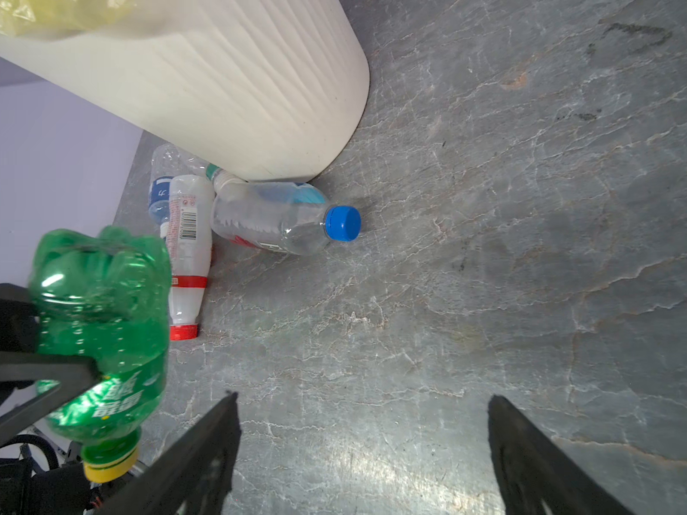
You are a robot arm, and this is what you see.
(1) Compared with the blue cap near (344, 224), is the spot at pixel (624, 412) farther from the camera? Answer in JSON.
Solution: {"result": false}
